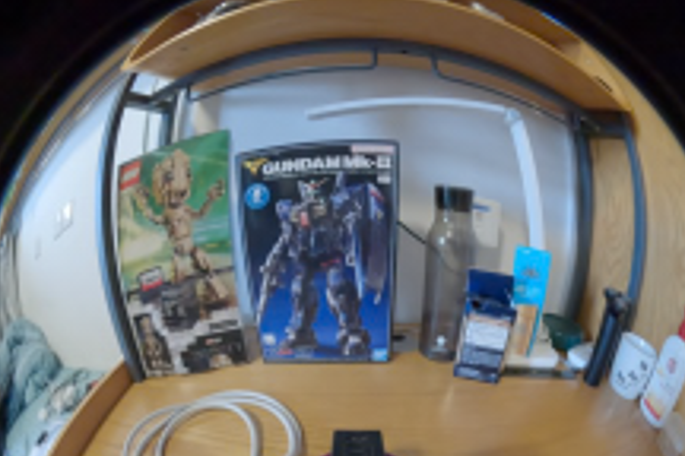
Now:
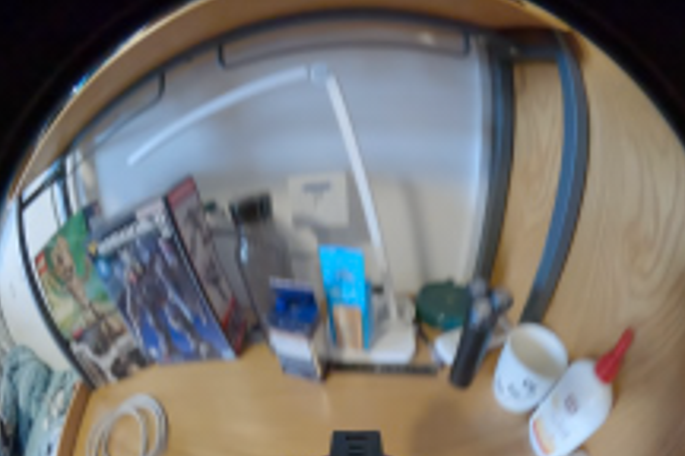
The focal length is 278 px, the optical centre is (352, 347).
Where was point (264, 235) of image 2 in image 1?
[464, 227]
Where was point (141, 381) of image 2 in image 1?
[233, 377]
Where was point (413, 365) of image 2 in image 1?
[558, 370]
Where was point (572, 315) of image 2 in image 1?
[651, 318]
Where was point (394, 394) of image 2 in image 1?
[557, 391]
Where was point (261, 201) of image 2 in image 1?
[468, 193]
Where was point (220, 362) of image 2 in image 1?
[366, 364]
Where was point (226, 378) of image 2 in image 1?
[381, 378]
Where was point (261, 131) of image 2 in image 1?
[425, 148]
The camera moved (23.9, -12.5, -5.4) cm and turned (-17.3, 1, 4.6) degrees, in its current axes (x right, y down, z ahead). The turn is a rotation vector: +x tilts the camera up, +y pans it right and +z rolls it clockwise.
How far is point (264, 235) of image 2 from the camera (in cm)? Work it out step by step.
Same point in image 1: (464, 227)
Lens distortion: too large to triangulate
Depth ≈ 31.5 cm
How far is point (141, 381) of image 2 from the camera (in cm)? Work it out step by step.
Same point in image 1: (233, 377)
Lens distortion: too large to triangulate
Depth ≈ 42.9 cm
